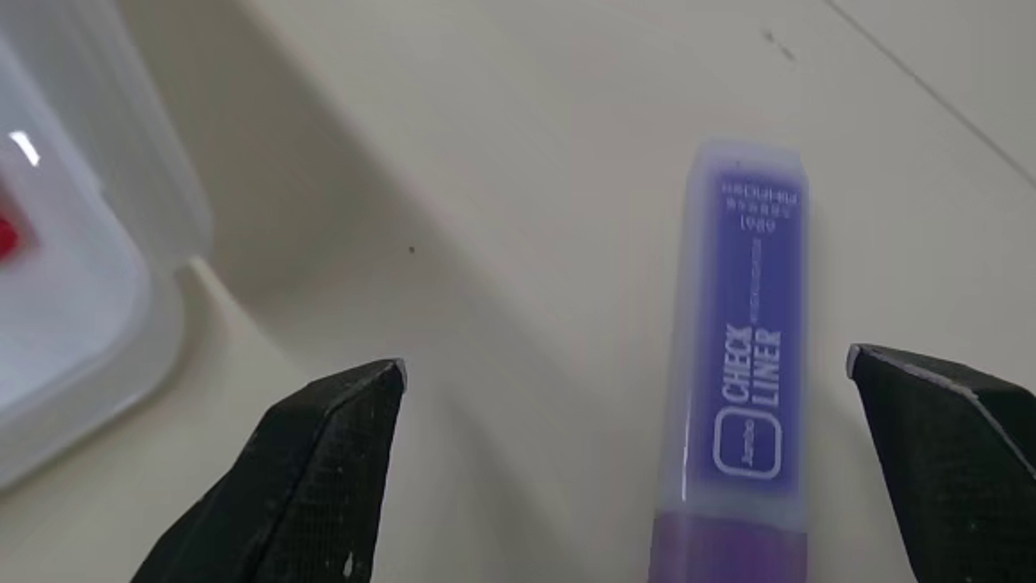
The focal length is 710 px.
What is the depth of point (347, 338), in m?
0.141
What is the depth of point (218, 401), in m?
0.134
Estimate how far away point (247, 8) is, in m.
0.171
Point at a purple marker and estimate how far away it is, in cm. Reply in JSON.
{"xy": [736, 499], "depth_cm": 12.1}
